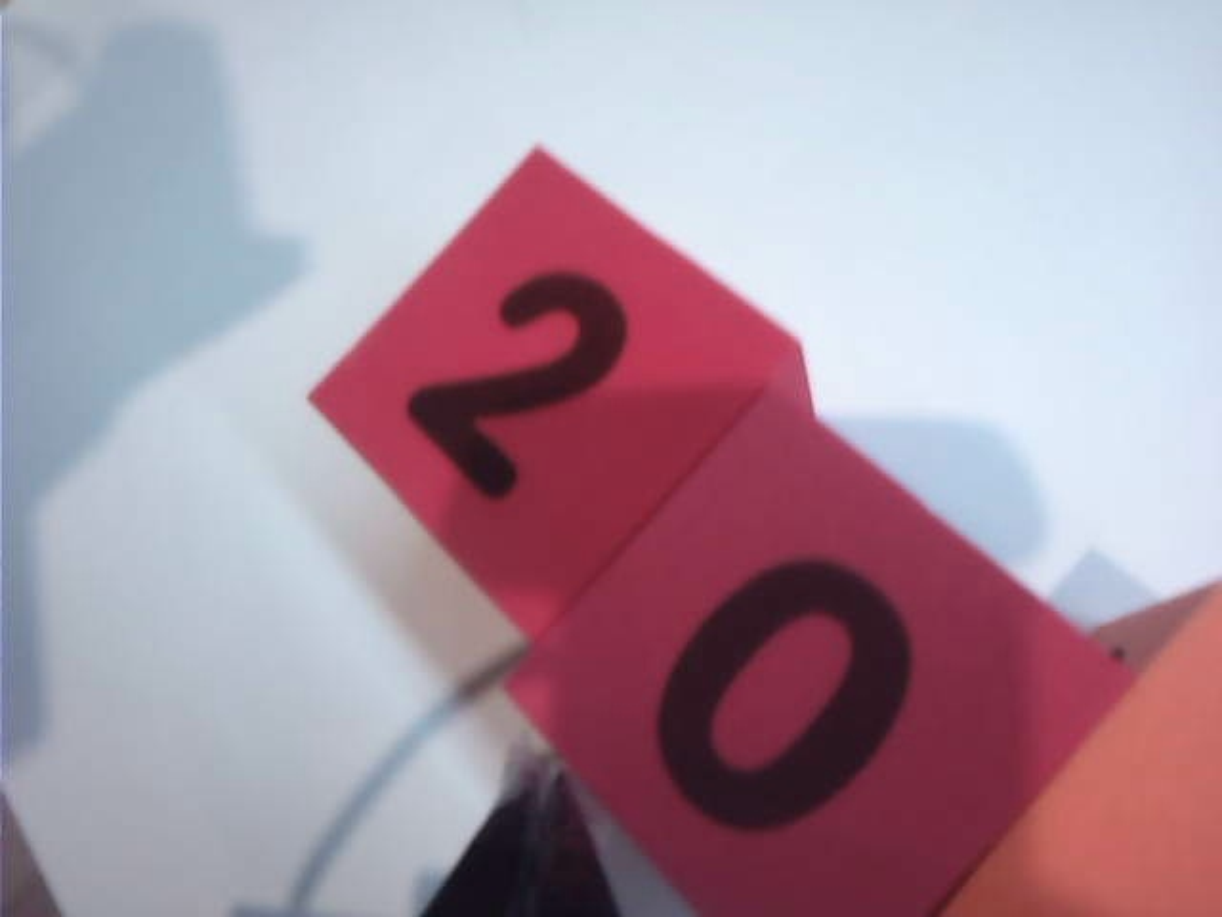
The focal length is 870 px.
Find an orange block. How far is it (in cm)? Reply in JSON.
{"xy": [1121, 839], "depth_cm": 8.3}
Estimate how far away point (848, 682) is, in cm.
9.3
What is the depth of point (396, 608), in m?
0.166
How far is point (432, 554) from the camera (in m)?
0.167
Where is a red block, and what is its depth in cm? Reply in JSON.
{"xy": [558, 371], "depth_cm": 11.3}
